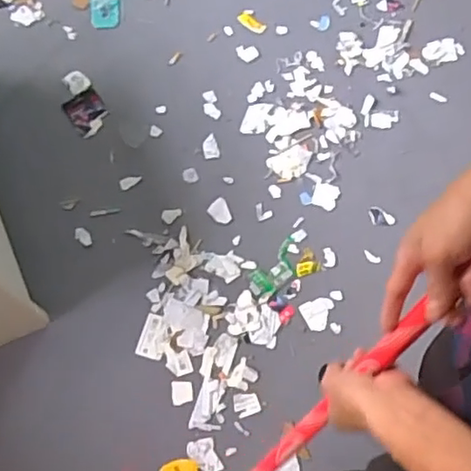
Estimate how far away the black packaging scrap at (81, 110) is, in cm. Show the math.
Edges: (75, 95), (97, 130)
Real size ≈ 10.8 cm
Size in the image = √((97 - 75)² + (130 - 95)²) = 41 px
Focal length ≈ 600 px
Depth = focal length × real size / size in the image = 600 × 10.8 / 41 = 158.0 cm
